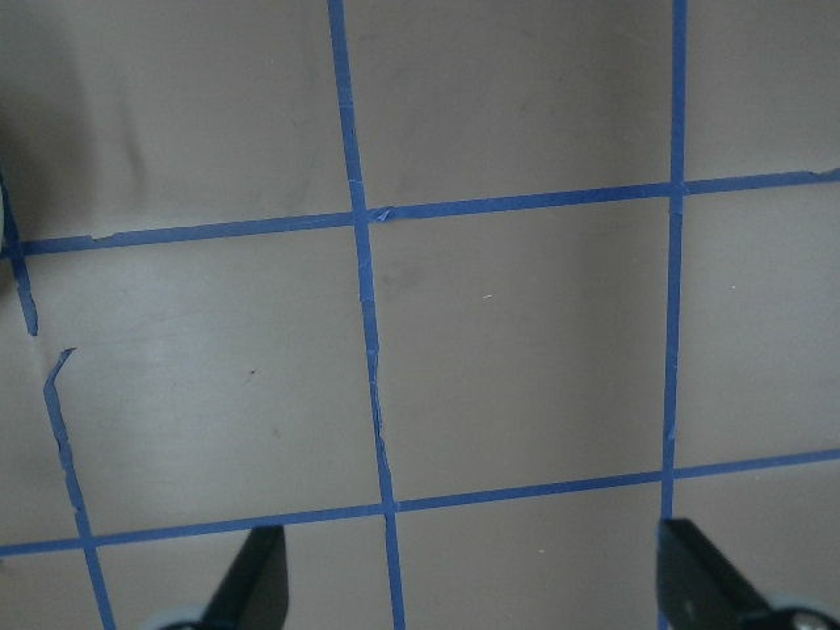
Q1. In the picture from the camera on the wrist, what's the up/down difference between the pot @ <3, 226> and the gripper's direction line (millimeters)? Reply in plain English.
A1. In the end effector frame, the vertical misalignment between the approach axis and the pot @ <3, 226> is 93 mm up.

Q2. What side-to-side motion aligns the claw with the pot @ <3, 226> (millimeters)? Reply in plain English.
A2. The lateral offset of the pot @ <3, 226> from the gripper fingertips is 307 mm to the left.

Q3. In gripper-forward terms, how far away is the pot @ <3, 226> from the tips (millimeters)? Reply in plain English.
A3. Counting only the direction the gripper points, the pot @ <3, 226> is ahead of the jaw tips by 270 mm.

